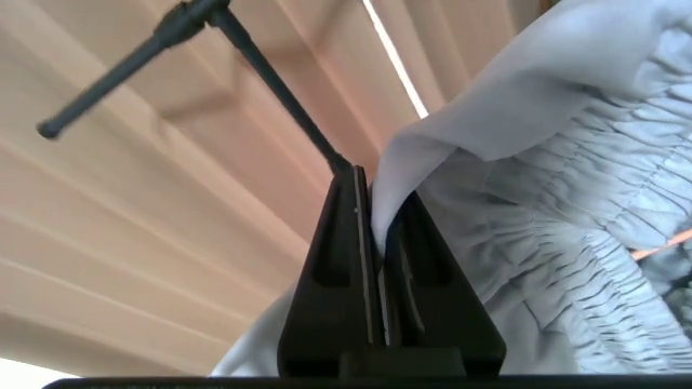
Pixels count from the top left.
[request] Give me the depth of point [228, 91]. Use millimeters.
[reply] 653
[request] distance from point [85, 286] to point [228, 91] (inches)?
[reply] 27.9
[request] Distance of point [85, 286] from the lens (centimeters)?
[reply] 94.4
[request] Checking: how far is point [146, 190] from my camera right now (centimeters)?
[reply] 73.6
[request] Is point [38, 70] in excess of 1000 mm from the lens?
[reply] No.
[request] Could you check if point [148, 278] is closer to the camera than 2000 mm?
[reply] Yes.
